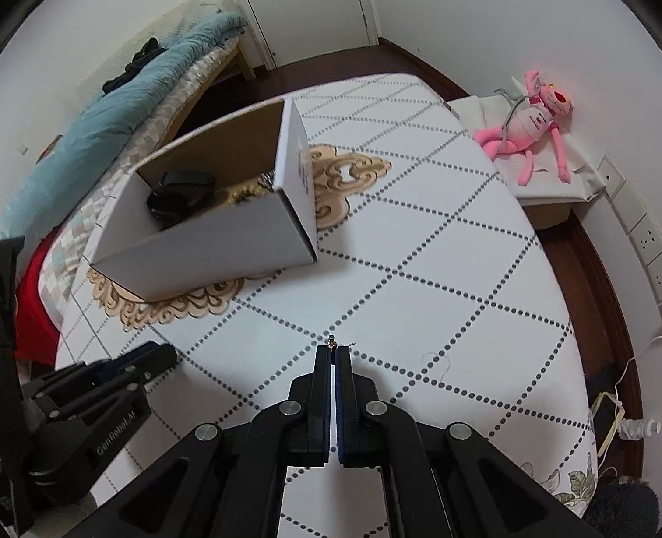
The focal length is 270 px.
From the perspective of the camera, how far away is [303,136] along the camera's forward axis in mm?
214

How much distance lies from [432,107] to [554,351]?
0.917 feet

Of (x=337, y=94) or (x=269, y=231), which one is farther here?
(x=337, y=94)

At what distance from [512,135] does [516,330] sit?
651 millimetres

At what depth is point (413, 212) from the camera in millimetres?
192

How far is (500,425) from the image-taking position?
0.363ft

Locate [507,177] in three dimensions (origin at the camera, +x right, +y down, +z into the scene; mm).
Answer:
(390, -209, 484)

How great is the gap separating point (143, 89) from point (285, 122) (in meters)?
0.719

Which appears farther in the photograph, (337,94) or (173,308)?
(337,94)

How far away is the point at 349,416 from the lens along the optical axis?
0.245 feet

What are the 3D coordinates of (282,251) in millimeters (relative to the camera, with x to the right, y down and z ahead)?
(-31, -11, 173)

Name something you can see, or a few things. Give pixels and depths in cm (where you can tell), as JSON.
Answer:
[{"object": "tiny gold earring", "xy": [332, 341]}, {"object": "white dotted-grid bench", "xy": [421, 272], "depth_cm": 16.8}]

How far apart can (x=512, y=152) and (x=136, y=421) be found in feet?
2.685

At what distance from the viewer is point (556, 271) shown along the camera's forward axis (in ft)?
1.801

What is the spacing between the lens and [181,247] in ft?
0.508

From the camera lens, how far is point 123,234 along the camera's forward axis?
19.5 centimetres

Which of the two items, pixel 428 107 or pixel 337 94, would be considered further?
pixel 337 94

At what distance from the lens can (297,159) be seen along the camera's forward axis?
172 mm
